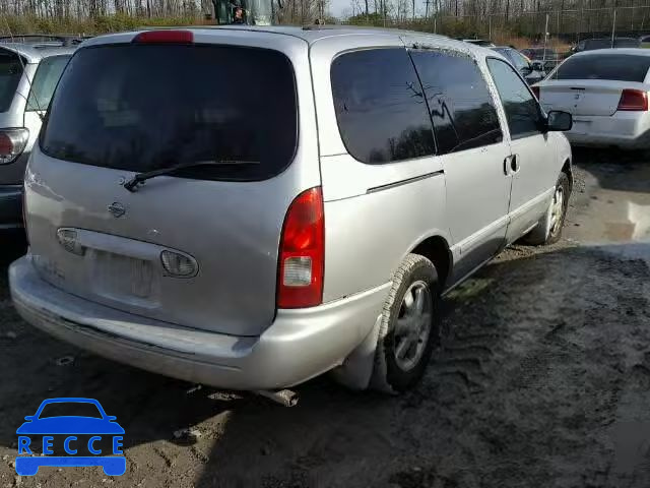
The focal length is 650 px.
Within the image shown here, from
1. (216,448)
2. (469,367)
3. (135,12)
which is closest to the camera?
(216,448)

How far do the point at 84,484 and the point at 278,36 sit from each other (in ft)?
6.97

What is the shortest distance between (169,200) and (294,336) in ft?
2.50

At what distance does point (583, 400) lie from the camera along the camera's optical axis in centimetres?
340

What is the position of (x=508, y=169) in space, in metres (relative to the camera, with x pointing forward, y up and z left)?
(4.33, 0.50, -1.22)

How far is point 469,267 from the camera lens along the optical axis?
4176 mm

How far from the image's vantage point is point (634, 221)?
685cm

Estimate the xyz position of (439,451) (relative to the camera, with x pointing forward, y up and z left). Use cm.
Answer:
(300, -95, -52)

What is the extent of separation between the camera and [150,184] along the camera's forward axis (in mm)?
2758

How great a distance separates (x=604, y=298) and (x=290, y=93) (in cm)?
310

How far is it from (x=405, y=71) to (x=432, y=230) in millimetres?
849

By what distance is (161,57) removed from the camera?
292 centimetres

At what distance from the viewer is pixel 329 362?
9.31ft

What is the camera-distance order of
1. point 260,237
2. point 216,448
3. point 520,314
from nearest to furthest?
point 260,237
point 216,448
point 520,314

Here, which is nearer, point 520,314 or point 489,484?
point 489,484

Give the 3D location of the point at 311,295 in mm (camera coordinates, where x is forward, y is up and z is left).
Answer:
(2650, -208, 56)

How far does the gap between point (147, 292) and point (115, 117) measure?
847 mm

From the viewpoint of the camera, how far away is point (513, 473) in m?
2.85

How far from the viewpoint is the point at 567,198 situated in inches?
245

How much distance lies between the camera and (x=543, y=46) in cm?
2997

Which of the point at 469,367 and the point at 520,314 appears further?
the point at 520,314

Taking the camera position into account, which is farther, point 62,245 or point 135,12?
point 135,12

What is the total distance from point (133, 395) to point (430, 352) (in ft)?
5.35
